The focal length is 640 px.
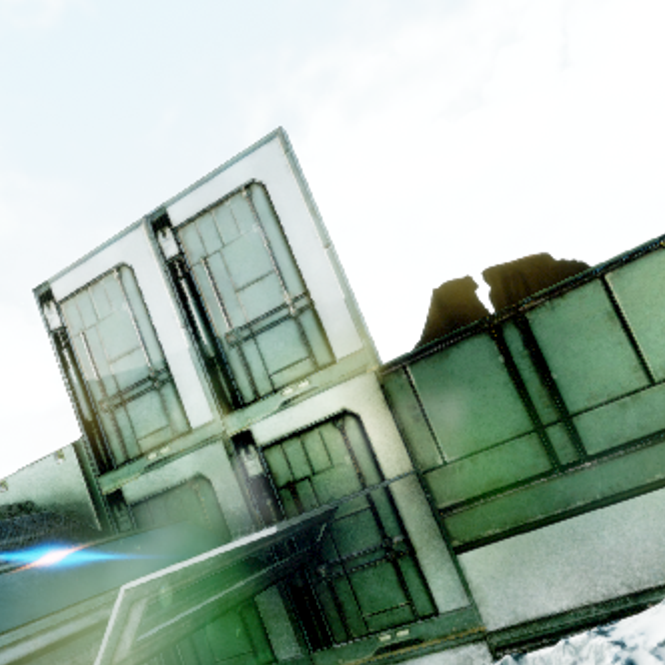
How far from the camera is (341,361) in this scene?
638cm

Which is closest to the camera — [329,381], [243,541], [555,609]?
[243,541]

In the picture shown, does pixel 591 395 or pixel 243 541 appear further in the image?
pixel 591 395

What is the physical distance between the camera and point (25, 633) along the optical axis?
371 centimetres

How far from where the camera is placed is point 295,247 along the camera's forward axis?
6683 mm

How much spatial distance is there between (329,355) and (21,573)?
11.3 feet

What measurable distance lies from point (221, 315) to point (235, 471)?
1.68 m

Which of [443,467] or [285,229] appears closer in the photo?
[443,467]

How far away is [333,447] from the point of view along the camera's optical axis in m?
6.32

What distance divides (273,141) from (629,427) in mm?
4345

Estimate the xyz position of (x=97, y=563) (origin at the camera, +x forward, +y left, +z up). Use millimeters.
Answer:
(4971, 1967, -1928)

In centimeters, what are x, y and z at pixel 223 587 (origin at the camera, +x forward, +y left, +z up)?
(542, 98, -230)

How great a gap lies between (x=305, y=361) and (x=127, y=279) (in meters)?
2.41

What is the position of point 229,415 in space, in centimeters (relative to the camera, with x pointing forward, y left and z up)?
(670, 111, -91)

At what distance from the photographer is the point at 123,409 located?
7169 millimetres

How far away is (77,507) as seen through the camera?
7.19 metres

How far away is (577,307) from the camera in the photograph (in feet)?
18.5

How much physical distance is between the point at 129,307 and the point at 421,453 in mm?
3728

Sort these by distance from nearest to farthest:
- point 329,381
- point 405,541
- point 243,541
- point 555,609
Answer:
point 243,541 → point 555,609 → point 405,541 → point 329,381

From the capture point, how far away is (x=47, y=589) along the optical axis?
4301 millimetres

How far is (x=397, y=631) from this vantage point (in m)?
5.86

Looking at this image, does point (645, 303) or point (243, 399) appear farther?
point (243, 399)

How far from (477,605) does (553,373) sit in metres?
2.14
